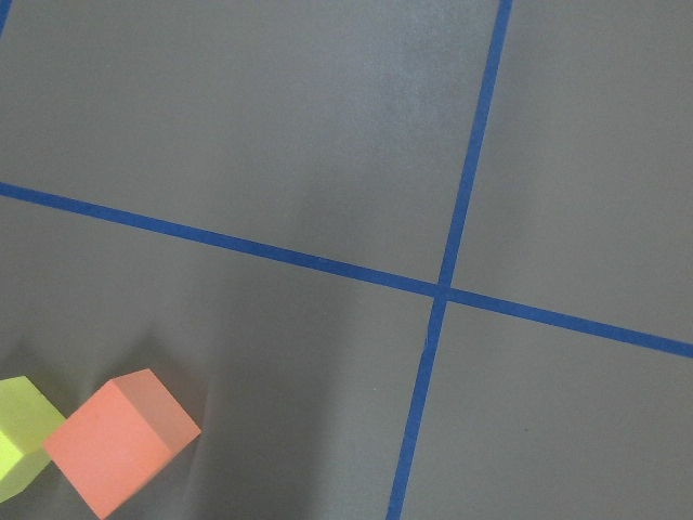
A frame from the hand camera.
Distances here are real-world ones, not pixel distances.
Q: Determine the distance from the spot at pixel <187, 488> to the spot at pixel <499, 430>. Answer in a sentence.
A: It comes to 23.1 cm.
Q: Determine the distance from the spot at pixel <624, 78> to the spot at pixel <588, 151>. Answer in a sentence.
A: It comes to 6.4 cm.
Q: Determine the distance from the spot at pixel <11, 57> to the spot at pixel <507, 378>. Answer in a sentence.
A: It comes to 48.0 cm.
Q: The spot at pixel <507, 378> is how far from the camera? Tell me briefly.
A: 35.9 cm from the camera.
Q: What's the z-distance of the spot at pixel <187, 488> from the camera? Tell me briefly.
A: Roughly 36.7 cm from the viewpoint.
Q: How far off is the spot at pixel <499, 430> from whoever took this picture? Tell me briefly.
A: About 35.5 cm from the camera.
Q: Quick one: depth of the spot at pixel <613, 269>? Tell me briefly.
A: Estimated at 36.2 cm.
